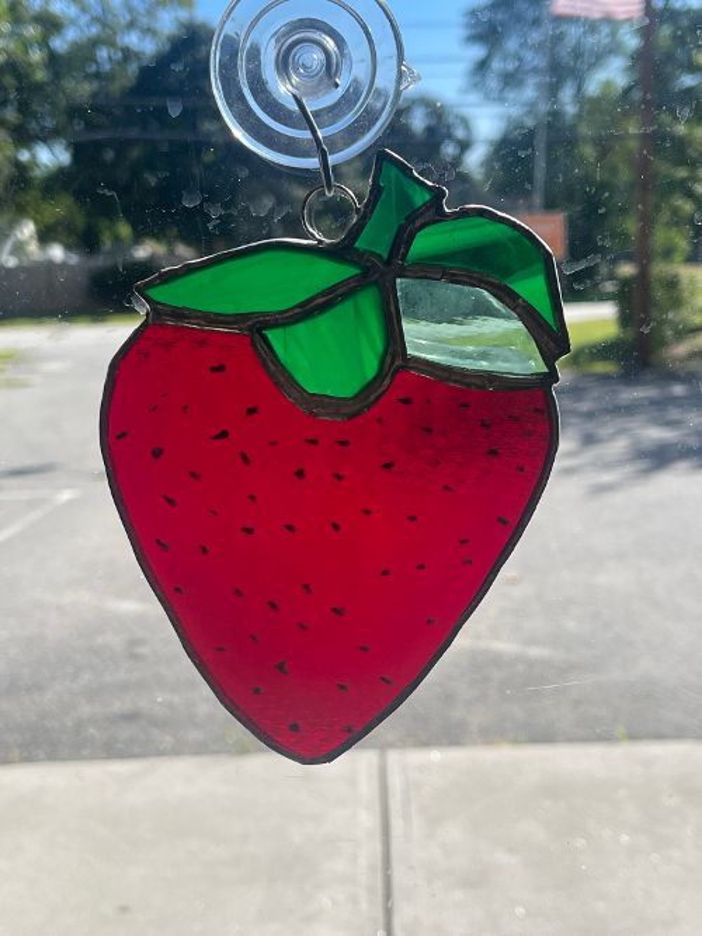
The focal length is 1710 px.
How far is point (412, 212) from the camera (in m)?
0.395
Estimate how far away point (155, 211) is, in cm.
42.9
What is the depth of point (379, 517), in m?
0.432
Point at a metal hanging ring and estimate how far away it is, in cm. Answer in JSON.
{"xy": [310, 205], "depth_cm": 40.8}
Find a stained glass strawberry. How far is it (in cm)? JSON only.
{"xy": [334, 452], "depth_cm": 41.9}
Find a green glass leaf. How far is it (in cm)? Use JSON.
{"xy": [254, 279], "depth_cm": 39.7}
